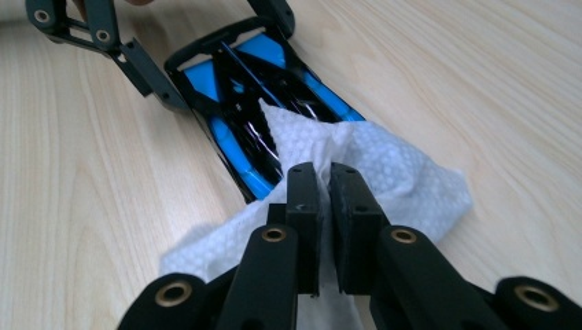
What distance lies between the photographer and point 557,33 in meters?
0.189

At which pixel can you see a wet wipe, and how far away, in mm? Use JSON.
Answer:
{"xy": [383, 171], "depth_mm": 103}

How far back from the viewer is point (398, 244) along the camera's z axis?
0.209 feet

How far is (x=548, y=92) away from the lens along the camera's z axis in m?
0.165

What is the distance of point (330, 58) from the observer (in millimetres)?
197

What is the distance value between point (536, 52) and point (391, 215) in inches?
6.56

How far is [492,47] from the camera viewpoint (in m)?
0.189

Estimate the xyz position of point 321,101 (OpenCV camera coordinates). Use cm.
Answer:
(1.6, -3.2, 15.0)

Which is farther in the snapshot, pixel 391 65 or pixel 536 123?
pixel 391 65

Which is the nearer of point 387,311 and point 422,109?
point 387,311

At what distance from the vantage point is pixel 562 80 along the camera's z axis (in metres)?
0.169

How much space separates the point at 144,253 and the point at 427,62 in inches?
7.57

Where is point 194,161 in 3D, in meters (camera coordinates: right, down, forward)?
(-0.052, -0.002, 0.162)

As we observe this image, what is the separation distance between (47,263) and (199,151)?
87 millimetres

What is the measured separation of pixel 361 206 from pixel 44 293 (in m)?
0.146

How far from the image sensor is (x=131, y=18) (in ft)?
0.816

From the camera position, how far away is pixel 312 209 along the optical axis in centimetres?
7.2

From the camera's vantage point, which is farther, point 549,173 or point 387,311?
point 549,173
